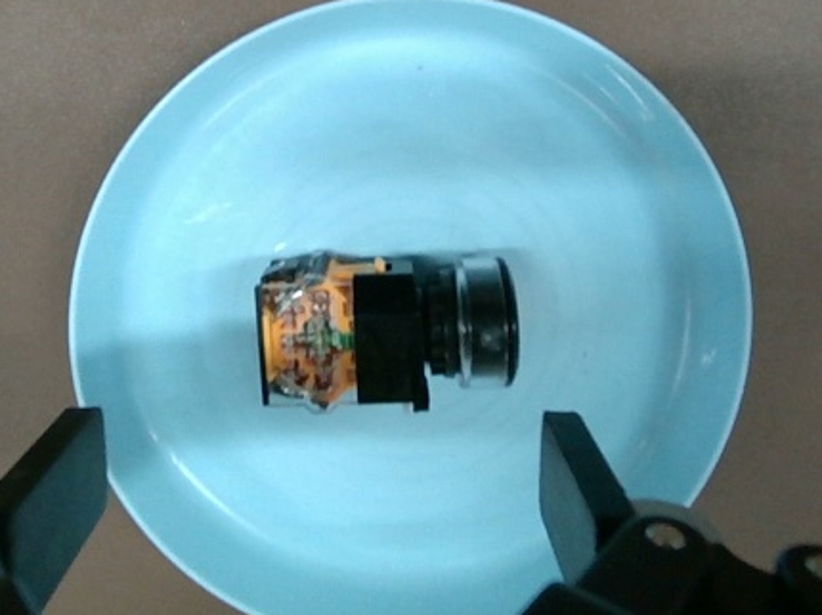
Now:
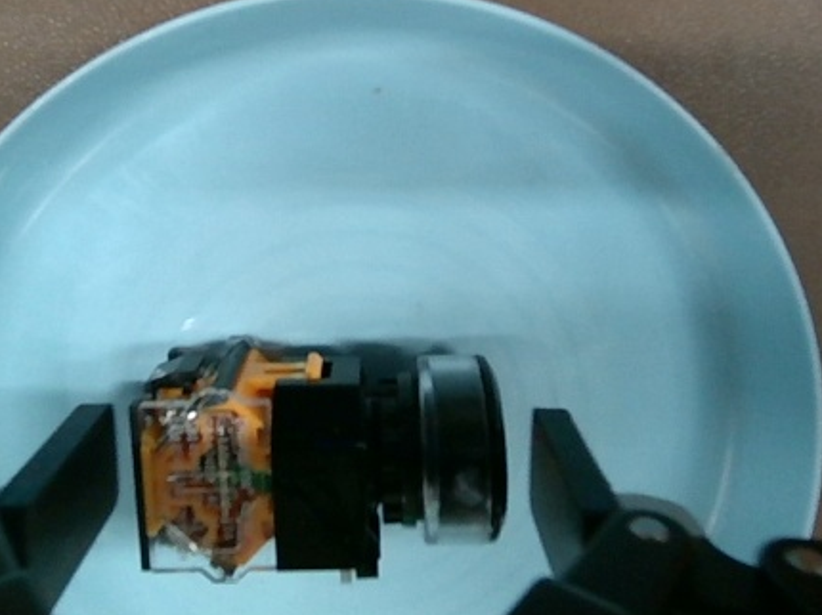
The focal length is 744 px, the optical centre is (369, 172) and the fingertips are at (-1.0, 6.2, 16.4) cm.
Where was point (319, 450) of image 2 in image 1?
[387, 317]
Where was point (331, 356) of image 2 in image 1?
[391, 260]
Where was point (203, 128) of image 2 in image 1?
[293, 99]
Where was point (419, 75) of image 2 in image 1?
[452, 57]
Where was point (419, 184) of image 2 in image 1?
[453, 138]
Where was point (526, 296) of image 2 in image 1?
[533, 221]
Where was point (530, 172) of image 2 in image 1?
[537, 130]
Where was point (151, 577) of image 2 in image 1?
[269, 411]
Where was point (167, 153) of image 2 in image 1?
[266, 117]
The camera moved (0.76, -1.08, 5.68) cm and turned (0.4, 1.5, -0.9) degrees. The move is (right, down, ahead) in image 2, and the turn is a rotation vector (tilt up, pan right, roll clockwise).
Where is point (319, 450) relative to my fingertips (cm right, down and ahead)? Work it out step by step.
In image 1: (387, 317)
Lens distortion: small
Corrected for the turn = (387, 317) rotated by (-0.4, -1.5, 0.9) degrees = (365, 322)
Parallax in y = 322 - 450 = -128 px
Pixels from centre = 322 - 172 = 150 px
Depth = (focal length × move down - pixels from centre × move ahead) / parallax = (744 × (-1.08) - 150 × 5.68) / (-128) = (-803.52 - 852) / (-128) = -1655.52 / (-128) = 12.9 cm
Right of the camera = (x - centre x) × depth / focal length = (319 - 369) × 12.9 / 744 = -0.9 cm
Down from the camera = (y - centre y) × depth / focal length = (450 - 172) × 12.9 / 744 = 4.8 cm
Offset = (right, down, depth) - fingertips = (-0.9, 4.8, 12.9) - (-1.0, 6.2, 16.4) = (0.1, -1.4, -3.5) cm
If I closed now, would that point be between the fingertips? maybe
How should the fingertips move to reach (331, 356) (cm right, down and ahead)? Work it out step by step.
In image 1: (391, 260)
Lens distortion: small
Corrected for the turn = (391, 260) rotated by (-0.4, -1.5, 0.9) degrees = (370, 265)
Parallax in y = 265 - 356 = -91 px
Pixels from centre = 265 - 172 = 93 px
Depth = (focal length × move down - pixels from centre × move ahead) / parallax = (744 × (-1.08) - 93 × 5.68) / (-91) = (-803.52 - 528.24) / (-91) = -1331.76 / (-91) = 14.6 cm
Right of the camera = (x - centre x) × depth / focal length = (331 - 369) × 14.6 / 744 = -0.7 cm
Down from the camera = (y - centre y) × depth / focal length = (356 - 172) × 14.6 / 744 = 3.6 cm
Offset = (right, down, depth) - fingertips = (-0.7, 3.6, 14.6) - (-1.0, 6.2, 16.4) = (0.3, -2.6, -1.8) cm
If I closed now, would that point be between the fingertips? no
